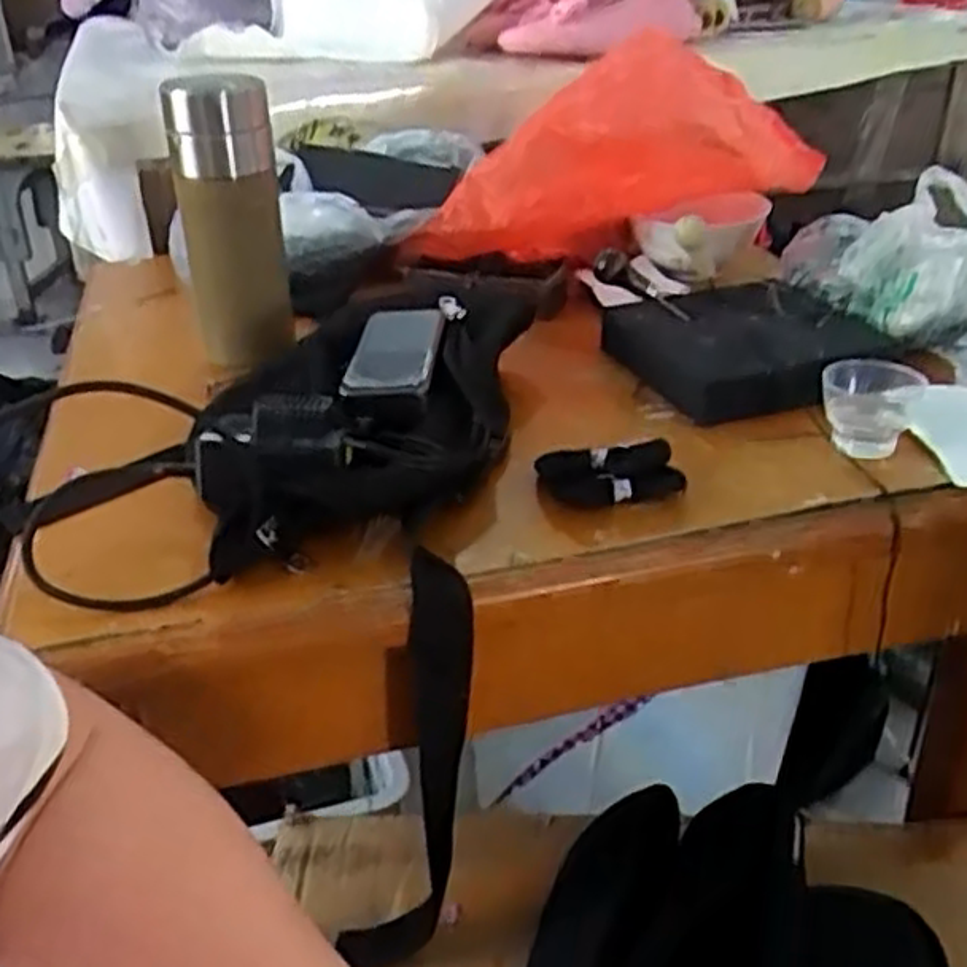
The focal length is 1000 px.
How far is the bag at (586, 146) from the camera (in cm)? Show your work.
Edge pixels: (399, 253), (794, 129)
True size ≈ 33.0 cm
Apparent size = √((794 - 399)² + (253 - 129)²) = 414 px
Depth = focal length · true size / apparent size = 1000 · 33.0 / 414 = 79.7 cm
